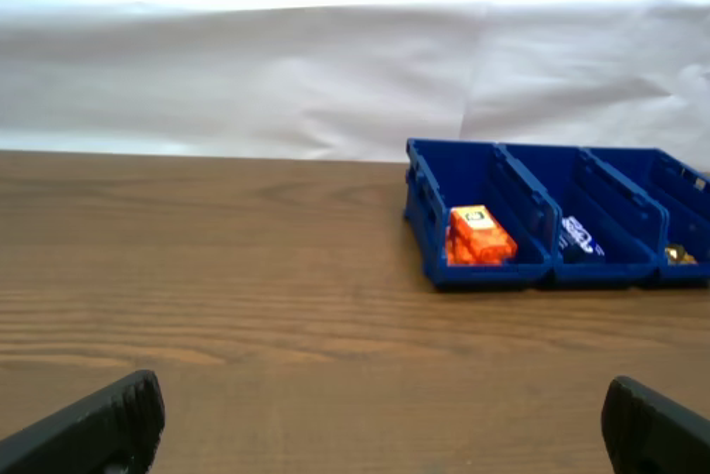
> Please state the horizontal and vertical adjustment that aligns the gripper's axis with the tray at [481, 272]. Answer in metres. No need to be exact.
right 0.07, down 0.13
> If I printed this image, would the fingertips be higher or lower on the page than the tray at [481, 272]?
lower
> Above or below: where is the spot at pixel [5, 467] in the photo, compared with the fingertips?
below
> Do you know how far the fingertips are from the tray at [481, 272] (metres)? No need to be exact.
0.30
